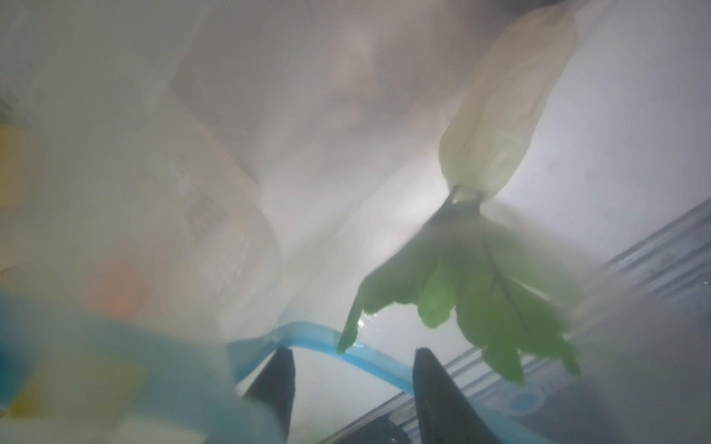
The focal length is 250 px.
Point [221, 71] is how far from the camera?
[A] 0.74 metres
[B] 0.19 metres
[C] 0.47 metres
[D] 0.30 metres
Answer: B
Point [361, 156] is how far from the camera?
[A] 0.21 metres
[B] 0.11 metres
Answer: A
Point [439, 365] is how far from the camera?
[A] 0.05 metres
[B] 0.08 metres
Answer: B
Point [417, 181] is how far from the camera?
[A] 0.22 metres
[B] 0.10 metres
[C] 0.47 metres
Answer: A
Point [186, 98] is how far from the camera?
[A] 0.19 metres
[B] 0.37 metres
[C] 0.69 metres
Answer: A
Point [565, 403] is how far from the camera?
[A] 0.17 metres
[B] 0.33 metres
Answer: B
